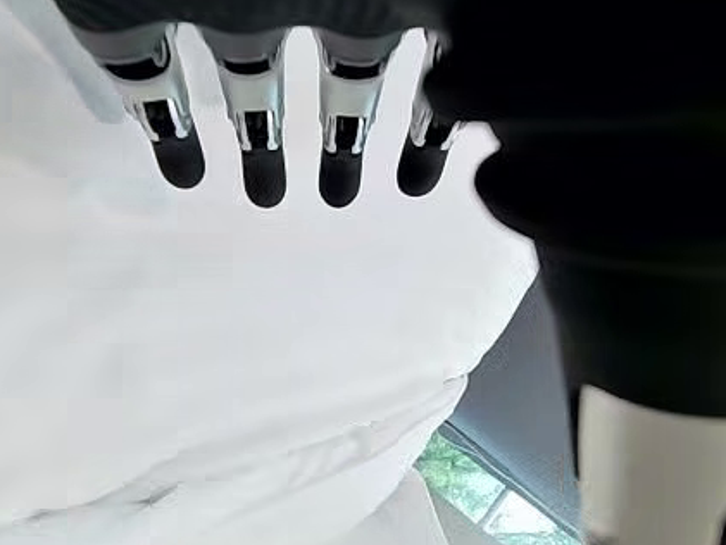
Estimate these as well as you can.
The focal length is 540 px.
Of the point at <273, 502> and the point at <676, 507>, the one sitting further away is the point at <273, 502>.
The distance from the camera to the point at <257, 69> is 13 centimetres.
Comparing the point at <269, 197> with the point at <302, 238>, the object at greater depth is the point at <302, 238>.
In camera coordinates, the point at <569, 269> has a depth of 7 centimetres.
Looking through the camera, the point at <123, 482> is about 32 centimetres away.
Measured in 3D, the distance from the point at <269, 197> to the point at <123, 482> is 24 centimetres.
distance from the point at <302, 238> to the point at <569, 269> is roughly 28 centimetres
